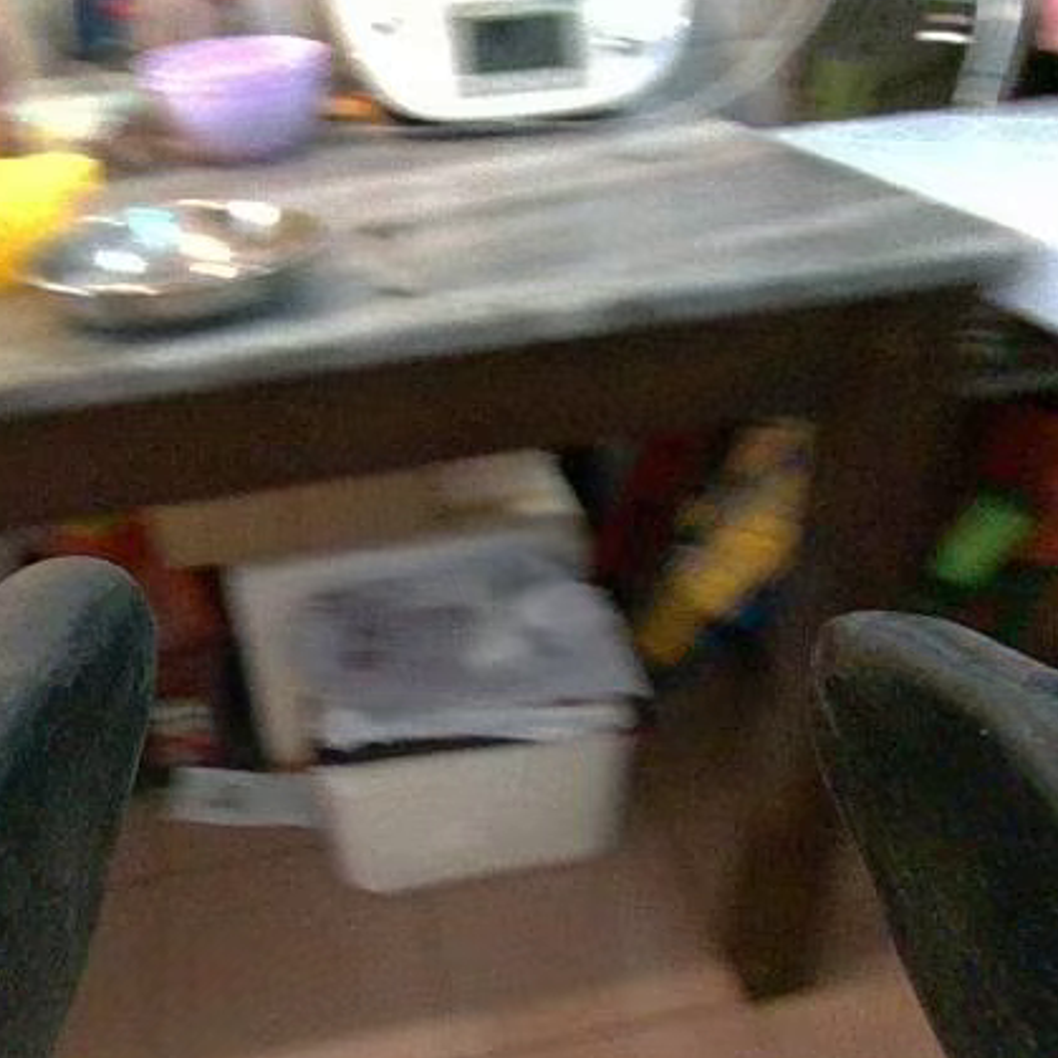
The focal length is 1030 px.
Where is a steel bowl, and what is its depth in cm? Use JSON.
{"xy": [190, 261], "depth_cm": 58.6}
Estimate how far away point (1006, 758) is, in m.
0.073
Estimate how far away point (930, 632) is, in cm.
8.9
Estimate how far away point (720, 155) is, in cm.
73.6
